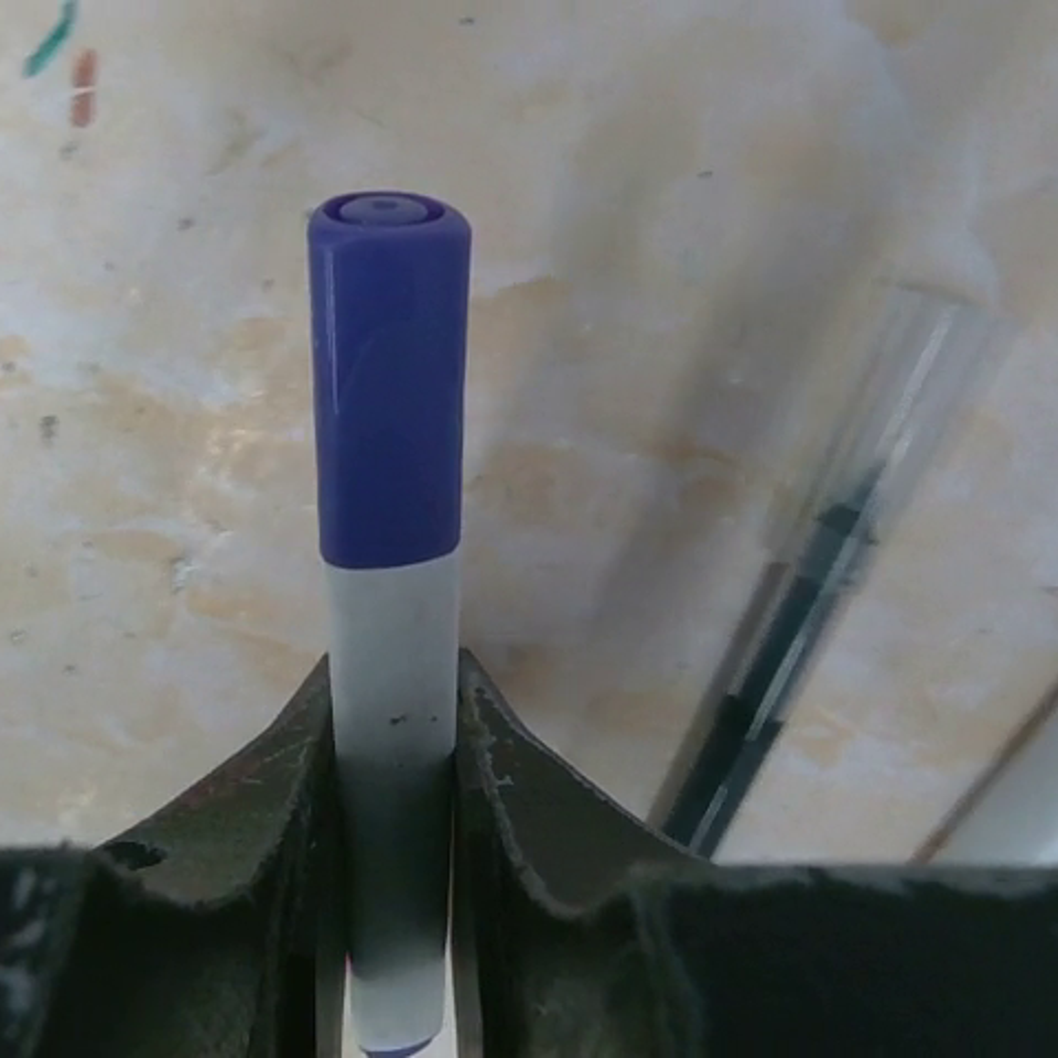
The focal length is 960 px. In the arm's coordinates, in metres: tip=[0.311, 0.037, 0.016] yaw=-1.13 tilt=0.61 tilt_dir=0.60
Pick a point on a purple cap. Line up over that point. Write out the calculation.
Purple cap: at (391, 241)
Where the gripper would land: (405, 659)
Error right in the image ≈ 0.007 m
Error up in the image ≈ 0.061 m
Image right, in the arm's axes = (cos(yaw), sin(yaw)) = (cos(-1.13), sin(-1.13)) = (0.427, -0.904)
Image up, in the arm's axes = (-sin(yaw), cos(yaw)) = (0.904, 0.427)
Move = error right * image right + error up * image up = 0.007 * (0.427, -0.904) + 0.061 * (0.904, 0.427) = (0.058, 0.020) m
Target = tip + move = (0.311, 0.037) + (0.058, 0.020) = (0.369, 0.057) m
Distance to move = sqrt(0.058^2 + 0.020^2) = 0.061 m
Lined up before the move (within 0.02 m)? 0.061 >= 0.02, so no
